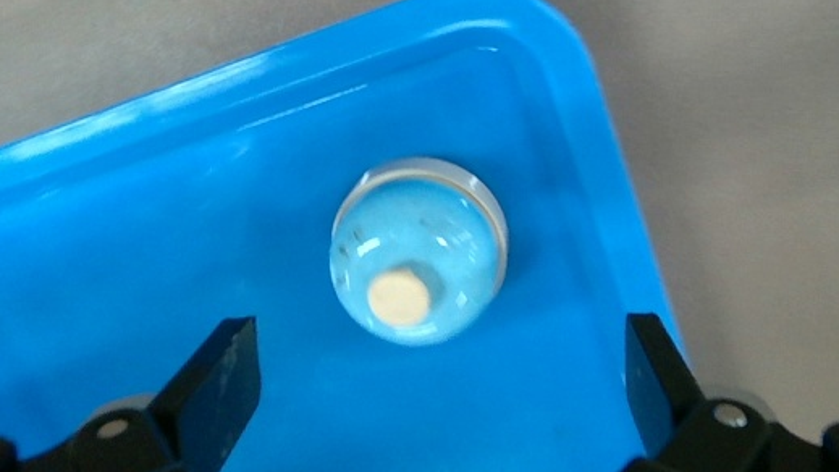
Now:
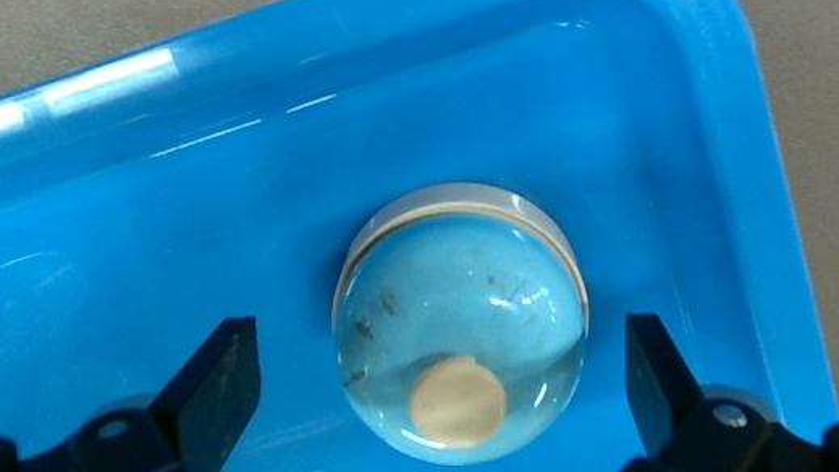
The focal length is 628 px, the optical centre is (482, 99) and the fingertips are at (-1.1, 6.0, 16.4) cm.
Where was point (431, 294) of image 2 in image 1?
[384, 230]
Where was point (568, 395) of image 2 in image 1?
[483, 301]
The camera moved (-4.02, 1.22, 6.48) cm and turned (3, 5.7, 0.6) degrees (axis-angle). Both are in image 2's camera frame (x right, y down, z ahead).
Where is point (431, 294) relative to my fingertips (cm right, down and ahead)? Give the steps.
Match in image 1: (384, 230)
Lens distortion: small
With the camera's turn undone = (384, 230) rotated by (-3, -5.7, -0.6) degrees = (319, 269)
Parallax in x = 319 - 431 = -112 px
Pixels from centre = 319 - 482 = -163 px
Depth = (focal length * move right - pixels from centre * move ahead) / parallax = (628 * (-4.02) - (-163) * 6.48) / (-112) = (-2524.56 - (-1056.24)) / (-112) = -1468.32 / (-112) = 13.1 cm
Right of the camera = (x - centre x) * depth / focal length = (431 - 482) * 13.1 / 628 = -1.1 cm
Down from the camera = (y - centre y) * depth / focal length = (294 - 99) * 13.1 / 628 = 4.1 cm
From the fingertips = (right, down, depth) - fingertips = (-1.1, 4.1, 13.1) - (-1.1, 6.0, 16.4) = (0.0, -1.9, -3.3) cm
Between the fingers? no
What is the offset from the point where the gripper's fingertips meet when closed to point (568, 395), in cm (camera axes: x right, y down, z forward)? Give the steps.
Match in image 1: (483, 301)
Lens distortion: small
With the camera's turn undone = (483, 301) rotated by (-3, -5.7, -0.6) degrees = (422, 339)
Parallax in x = 422 - 568 = -146 px
Pixels from centre = 422 - 482 = -60 px
Depth = (focal length * move right - pixels from centre * move ahead) / parallax = (628 * (-4.02) - (-60) * 6.48) / (-146) = (-2524.56 - (-388.8)) / (-146) = -2135.76 / (-146) = 14.6 cm
Right of the camera = (x - centre x) * depth / focal length = (568 - 482) * 14.6 / 628 = 2.0 cm
Down from the camera = (y - centre y) * depth / focal length = (395 - 99) * 14.6 / 628 = 6.9 cm
From the fingertips = (right, down, depth) - fingertips = (2.0, 6.9, 14.6) - (-1.1, 6.0, 16.4) = (3.1, 0.9, -1.8) cm
Between the fingers? maybe
